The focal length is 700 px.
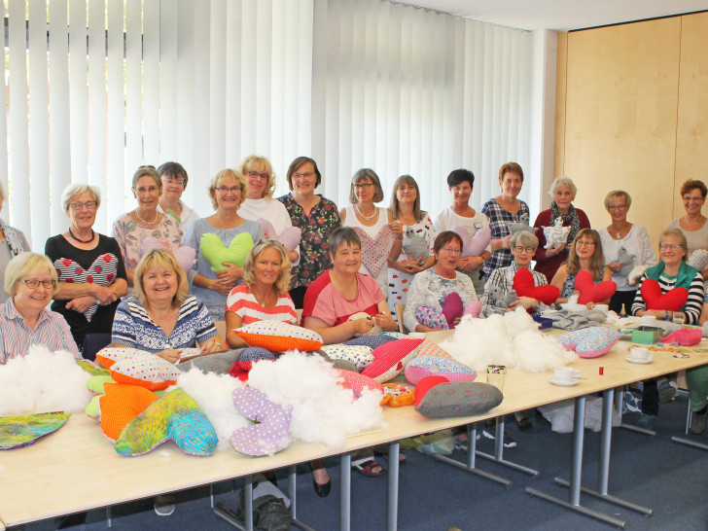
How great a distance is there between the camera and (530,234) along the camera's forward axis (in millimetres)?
4051

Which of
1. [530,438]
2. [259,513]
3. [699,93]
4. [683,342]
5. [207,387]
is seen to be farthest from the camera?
[699,93]

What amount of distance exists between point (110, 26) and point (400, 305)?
2.50 m

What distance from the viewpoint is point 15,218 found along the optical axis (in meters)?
4.09

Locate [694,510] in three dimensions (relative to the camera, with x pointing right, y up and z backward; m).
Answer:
(1.46, -1.05, -3.01)

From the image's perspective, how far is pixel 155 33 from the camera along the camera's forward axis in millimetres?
4535

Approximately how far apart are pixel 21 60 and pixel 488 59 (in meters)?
4.13

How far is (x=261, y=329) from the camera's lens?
2.48 metres

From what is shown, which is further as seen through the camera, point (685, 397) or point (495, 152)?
point (495, 152)

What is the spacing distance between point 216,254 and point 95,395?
130 cm

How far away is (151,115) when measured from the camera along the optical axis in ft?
15.0

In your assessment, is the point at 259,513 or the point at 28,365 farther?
the point at 259,513

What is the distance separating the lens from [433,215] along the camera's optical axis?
6.37 meters

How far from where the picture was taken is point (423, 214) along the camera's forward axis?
175 inches

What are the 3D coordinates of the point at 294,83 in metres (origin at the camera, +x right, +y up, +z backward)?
(-0.45, 1.36, -5.25)

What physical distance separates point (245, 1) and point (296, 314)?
8.94 feet

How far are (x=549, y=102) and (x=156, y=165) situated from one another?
4097 mm

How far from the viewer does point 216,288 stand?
345 cm

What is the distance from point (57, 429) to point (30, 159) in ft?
8.61

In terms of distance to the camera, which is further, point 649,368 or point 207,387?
point 649,368

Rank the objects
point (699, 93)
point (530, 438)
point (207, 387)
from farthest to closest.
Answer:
1. point (699, 93)
2. point (530, 438)
3. point (207, 387)

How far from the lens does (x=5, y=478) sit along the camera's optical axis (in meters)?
1.64

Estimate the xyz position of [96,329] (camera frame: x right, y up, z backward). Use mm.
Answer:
(-1195, -296, -3266)
